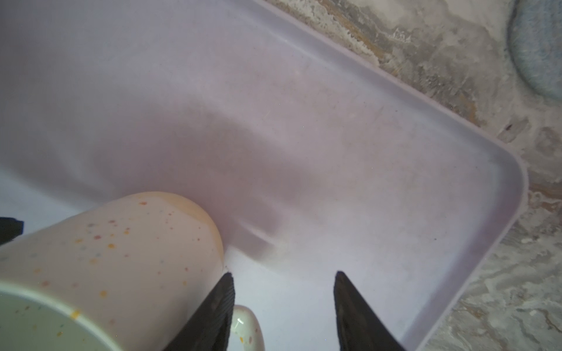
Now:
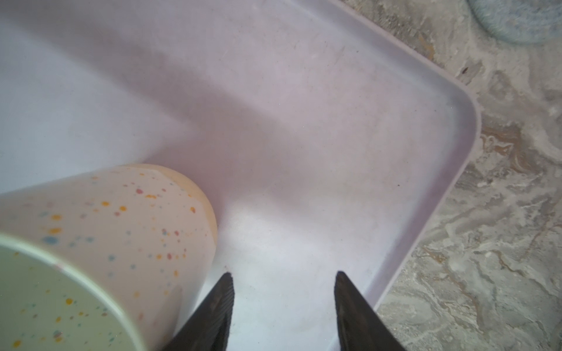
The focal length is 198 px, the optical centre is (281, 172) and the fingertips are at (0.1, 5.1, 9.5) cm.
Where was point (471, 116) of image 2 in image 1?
[517, 176]
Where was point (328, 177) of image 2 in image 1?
[361, 227]
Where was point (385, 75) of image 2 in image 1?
[424, 133]
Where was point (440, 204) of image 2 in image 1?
[482, 261]
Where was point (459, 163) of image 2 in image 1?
[504, 223]
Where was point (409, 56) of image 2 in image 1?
[449, 117]
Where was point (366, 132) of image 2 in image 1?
[403, 187]
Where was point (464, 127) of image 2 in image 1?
[508, 186]
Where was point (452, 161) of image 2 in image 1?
[495, 218]
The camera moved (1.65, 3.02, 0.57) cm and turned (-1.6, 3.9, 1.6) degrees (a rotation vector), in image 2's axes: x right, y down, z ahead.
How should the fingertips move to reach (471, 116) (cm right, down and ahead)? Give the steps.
Match in image 1: (517, 176)
Lens distortion: small
Without the rotation = (517, 176) rotated by (1.6, -3.9, -1.6) degrees = (487, 164)
Shift in y = 164 - 116 = 48 px
Pixels from centre = 164 - 172 = -8 px
Depth = (focal length × move down - pixels from centre × move ahead) / shift = (198 × 3.02 - (-8) × 0.57) / 48 = (597.96 - (-4.56)) / 48 = 602.52 / 48 = 12.6 cm
Right of the camera ≈ 12.2 cm
Down from the camera ≈ -3.3 cm
Offset = (right, down, depth) - fingertips = (12.2, -3.3, 12.6) - (0.1, 5.1, 9.5) = (12.1, -8.4, 3.1) cm
Would the fingertips close on that exact spot? no
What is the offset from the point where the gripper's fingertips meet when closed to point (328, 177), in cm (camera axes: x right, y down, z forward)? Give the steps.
Match in image 1: (361, 227)
Lens distortion: small
Without the rotation = (361, 227) rotated by (1.6, -3.9, -1.6) degrees = (347, 218)
Shift in y = 218 - 177 = 41 px
Pixels from centre = 218 - 172 = 46 px
Depth = (focal length × move down - pixels from centre × move ahead) / shift = (198 × 3.02 - 46 × 0.57) / 41 = (597.96 - 26.22) / 41 = 571.74 / 41 = 13.9 cm
Right of the camera = (x - centre x) × depth / focal length = (328 - 281) × 13.9 / 198 = 3.3 cm
Down from the camera = (y - centre y) × depth / focal length = (177 - 172) × 13.9 / 198 = 0.4 cm
Offset = (right, down, depth) - fingertips = (3.3, 0.4, 13.9) - (0.1, 5.1, 9.5) = (3.2, -4.7, 4.4) cm
Would the fingertips close on that exact spot? no
